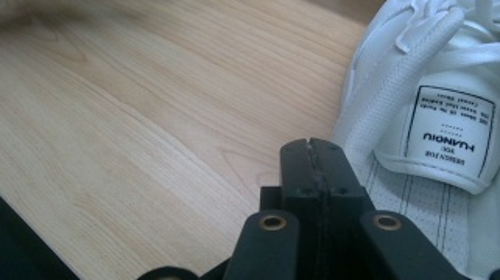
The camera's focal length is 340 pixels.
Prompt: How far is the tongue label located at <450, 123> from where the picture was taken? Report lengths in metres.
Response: about 0.163 metres

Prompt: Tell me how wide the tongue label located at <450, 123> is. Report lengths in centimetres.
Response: about 3.7 centimetres

